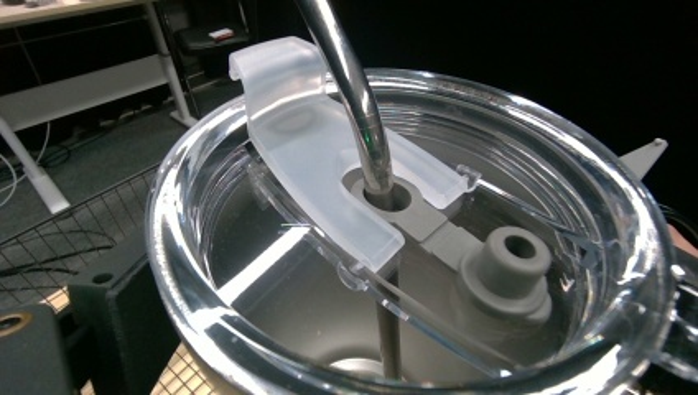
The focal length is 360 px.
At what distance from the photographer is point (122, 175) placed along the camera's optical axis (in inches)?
67.58

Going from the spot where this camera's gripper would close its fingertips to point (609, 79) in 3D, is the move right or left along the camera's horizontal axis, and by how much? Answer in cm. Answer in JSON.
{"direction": "right", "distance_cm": 30.6}

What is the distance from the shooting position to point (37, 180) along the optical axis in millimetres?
1620

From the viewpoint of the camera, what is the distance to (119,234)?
1433 mm

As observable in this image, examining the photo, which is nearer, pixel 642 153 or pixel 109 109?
pixel 642 153

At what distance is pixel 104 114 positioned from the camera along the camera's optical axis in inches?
78.32

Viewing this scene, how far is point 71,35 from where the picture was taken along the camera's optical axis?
163.0 cm

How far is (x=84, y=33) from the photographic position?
166.2 centimetres

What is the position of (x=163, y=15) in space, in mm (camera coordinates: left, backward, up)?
(910, -1739, 895)

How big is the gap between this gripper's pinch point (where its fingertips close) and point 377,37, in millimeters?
619

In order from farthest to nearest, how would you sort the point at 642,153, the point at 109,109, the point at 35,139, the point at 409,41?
the point at 109,109 → the point at 35,139 → the point at 409,41 → the point at 642,153

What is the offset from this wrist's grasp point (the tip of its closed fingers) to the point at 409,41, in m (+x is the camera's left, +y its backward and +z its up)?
(-0.093, -0.496, 0.274)

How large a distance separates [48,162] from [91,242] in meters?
0.751

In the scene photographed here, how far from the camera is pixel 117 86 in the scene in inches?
71.56

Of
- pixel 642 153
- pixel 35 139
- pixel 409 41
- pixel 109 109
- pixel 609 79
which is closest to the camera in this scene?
pixel 642 153

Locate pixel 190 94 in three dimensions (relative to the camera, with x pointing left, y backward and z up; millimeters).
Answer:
(939, -2102, 610)

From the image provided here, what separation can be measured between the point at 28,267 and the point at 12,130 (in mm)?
693

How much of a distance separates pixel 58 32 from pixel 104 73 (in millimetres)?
226

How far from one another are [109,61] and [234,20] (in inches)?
28.60

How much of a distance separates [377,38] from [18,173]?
1.963m

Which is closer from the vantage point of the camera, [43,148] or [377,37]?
[377,37]

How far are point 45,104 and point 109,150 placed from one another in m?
0.337

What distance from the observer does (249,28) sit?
2041 millimetres

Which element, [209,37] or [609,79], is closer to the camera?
[609,79]

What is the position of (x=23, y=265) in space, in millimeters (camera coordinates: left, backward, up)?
(1187, -1294, -248)

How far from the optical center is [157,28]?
1.742 m
